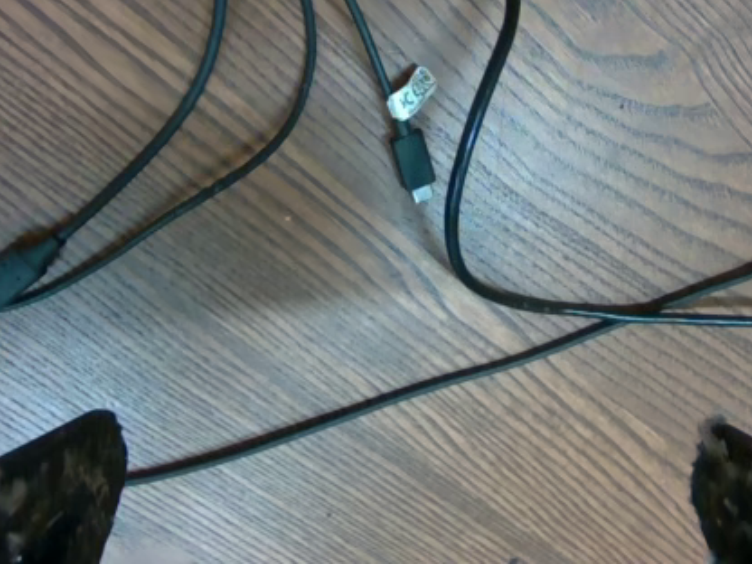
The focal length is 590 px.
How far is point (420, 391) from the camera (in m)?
0.24
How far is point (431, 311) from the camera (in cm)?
23.7
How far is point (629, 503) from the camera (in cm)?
27.8
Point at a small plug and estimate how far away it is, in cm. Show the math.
Location: (407, 145)
Edge pixels: (404, 134), (425, 201)
Apparent span = √((425 - 404)² + (201 - 134)²) = 70 px
Physical span ≈ 2.7 cm
Depth = focal length · physical span / apparent span = 590 · 2.7 / 70 = 22.8 cm
